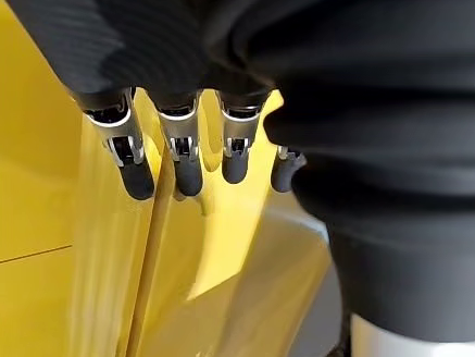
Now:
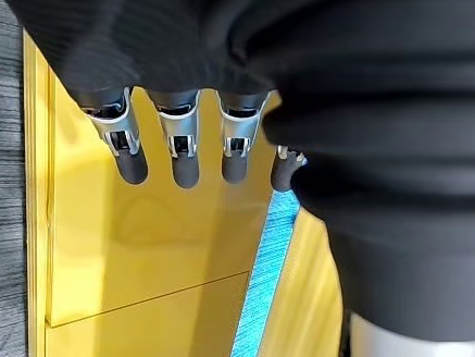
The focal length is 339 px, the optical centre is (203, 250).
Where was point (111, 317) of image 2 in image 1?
[3, 268]
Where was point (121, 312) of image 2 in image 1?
[15, 263]
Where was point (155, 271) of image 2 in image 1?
[51, 221]
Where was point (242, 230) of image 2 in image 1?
hidden
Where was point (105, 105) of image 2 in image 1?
on the gripper
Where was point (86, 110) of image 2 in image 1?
on the gripper
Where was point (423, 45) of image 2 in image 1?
on the gripper
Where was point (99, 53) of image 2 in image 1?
on the gripper
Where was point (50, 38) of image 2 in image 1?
on the gripper
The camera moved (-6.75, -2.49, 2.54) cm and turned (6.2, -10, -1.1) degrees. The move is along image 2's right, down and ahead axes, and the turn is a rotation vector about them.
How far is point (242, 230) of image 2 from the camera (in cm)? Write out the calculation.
In image 1: hidden, so can't triangulate
Depth ≈ 68.7 cm
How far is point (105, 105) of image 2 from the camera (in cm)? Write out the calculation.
In image 1: it moves with the camera, so can't triangulate
Depth ≈ 11.7 cm
